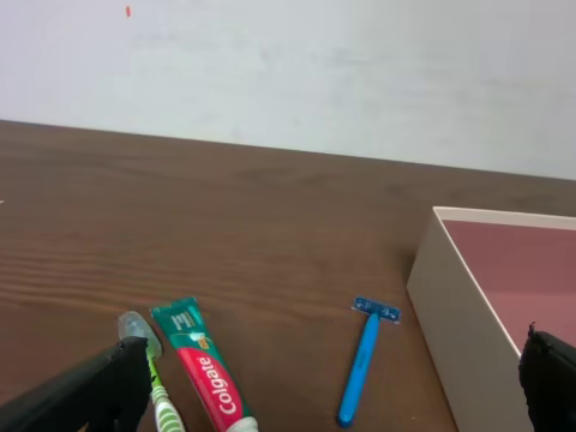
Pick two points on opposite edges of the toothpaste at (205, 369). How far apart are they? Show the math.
Physical span ≈ 2.2 cm
Opposite edges: (190, 377), (223, 361)
Apparent span = √((223 − 190)² + (377 − 361)²) = 37 px
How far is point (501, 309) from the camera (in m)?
0.36
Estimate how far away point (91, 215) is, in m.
0.39
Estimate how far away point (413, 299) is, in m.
0.34
